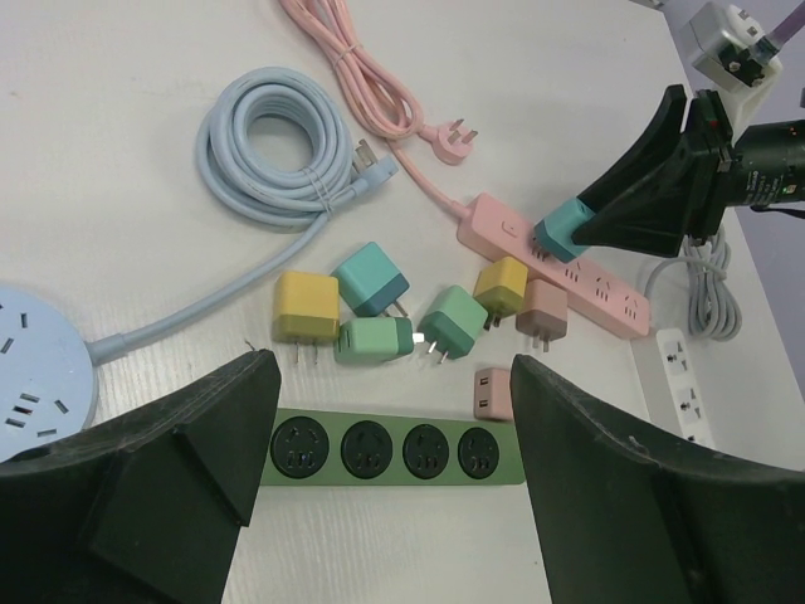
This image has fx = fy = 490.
If I'm facing the camera, should I look to my right or left of the teal cube charger at pixel (450, 326) to find the yellow cube charger at pixel (306, 296)? -> right
If a robot misplaced the yellow cube charger at pixel (306, 296) onto the pink plug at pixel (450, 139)'s location, which direction in the image fixes it, right or left? -> left
If the photo were rotated 90 degrees clockwise, which would be further right: the pink plug or the teal cube charger at pixel (450, 326)? -> the pink plug
